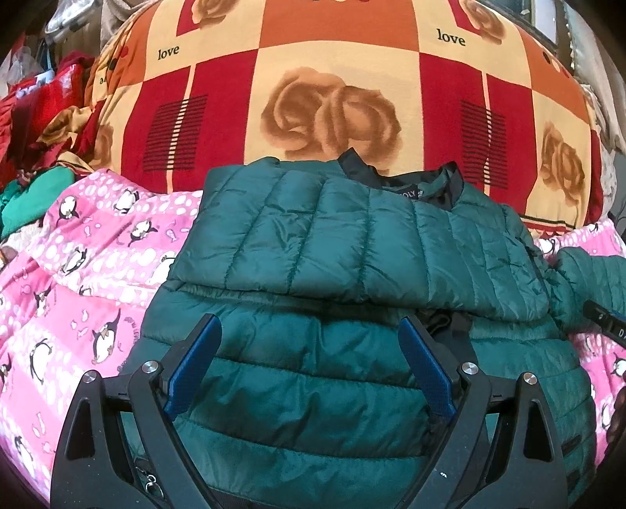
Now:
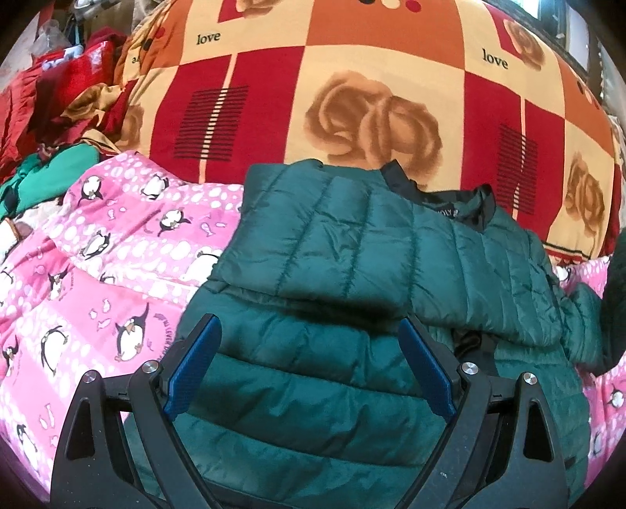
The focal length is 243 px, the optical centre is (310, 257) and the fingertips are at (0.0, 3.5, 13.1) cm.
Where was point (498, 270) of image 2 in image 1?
[468, 246]
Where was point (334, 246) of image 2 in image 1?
[281, 235]
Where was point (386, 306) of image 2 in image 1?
[334, 290]
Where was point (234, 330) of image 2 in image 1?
[188, 324]
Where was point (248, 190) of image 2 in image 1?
[205, 193]
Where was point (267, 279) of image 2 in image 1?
[215, 273]
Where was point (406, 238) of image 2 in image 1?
[358, 221]
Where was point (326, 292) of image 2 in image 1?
[270, 280]
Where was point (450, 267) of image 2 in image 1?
[407, 246]
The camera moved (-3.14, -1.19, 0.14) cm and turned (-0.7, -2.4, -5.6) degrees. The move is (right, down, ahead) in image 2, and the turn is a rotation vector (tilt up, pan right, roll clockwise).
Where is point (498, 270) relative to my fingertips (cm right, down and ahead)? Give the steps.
Match in image 1: (468, 246)
Lens distortion: too large to triangulate
Depth ≈ 20.4 cm
Right of the camera ≈ 20.4 cm
Down from the camera ≈ 1.4 cm
Offset = (right, down, depth) − fingertips = (20.4, 1.4, 20.4) − (0.0, 3.5, 13.1) = (20.4, -2.1, 7.3) cm
Would closing now pinch that exact spot? no
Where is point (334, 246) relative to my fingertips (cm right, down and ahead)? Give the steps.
Match in image 1: (281, 235)
Lens distortion: small
With the camera's turn undone = (281, 235) rotated by (0.7, 2.4, 5.6) degrees = (294, 230)
Shift in x = 294 − 334 = -40 px
Pixels from centre = 294 − 310 = -16 px
Depth = (focal length × move right − pixels from centre × move ahead) ÷ shift = (243 × (-3.14) − (-16) × 0.14) ÷ (-40) = (-763.02 − (-2.24)) ÷ (-40) = -760.78 ÷ (-40) = 19.0 cm
Right of the camera = (x − centre x) × depth ÷ focal length = (334 − 310) × 19.0 ÷ 243 = 1.9 cm
Down from the camera = (y − centre y) × depth ÷ focal length = (246 − 257) × 19.0 ÷ 243 = -0.9 cm
Offset = (right, down, depth) − fingertips = (1.9, -0.9, 19.0) − (0.0, 3.5, 13.1) = (1.9, -4.4, 5.9) cm
Would closing now pinch that exact spot? no
